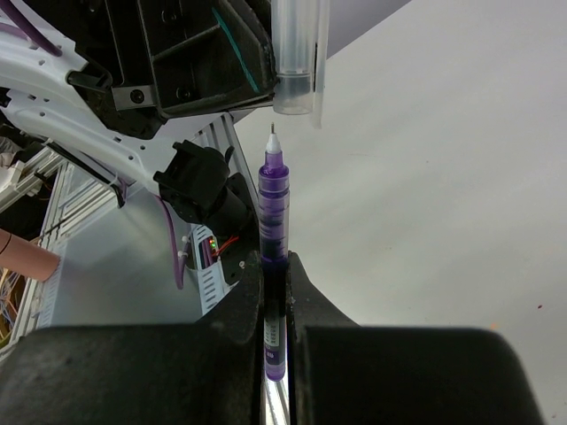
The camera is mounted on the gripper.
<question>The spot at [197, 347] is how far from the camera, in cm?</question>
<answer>Approx. 3.3cm</answer>
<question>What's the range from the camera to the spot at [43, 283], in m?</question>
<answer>Approx. 0.739m</answer>
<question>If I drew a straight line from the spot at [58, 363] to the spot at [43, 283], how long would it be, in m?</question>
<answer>Approx. 0.871m</answer>
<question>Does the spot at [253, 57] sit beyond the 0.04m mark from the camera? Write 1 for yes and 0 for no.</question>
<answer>1</answer>
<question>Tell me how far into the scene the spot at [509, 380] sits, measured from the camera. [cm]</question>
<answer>Approx. 3.1cm</answer>
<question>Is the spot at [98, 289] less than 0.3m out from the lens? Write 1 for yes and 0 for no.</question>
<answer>0</answer>
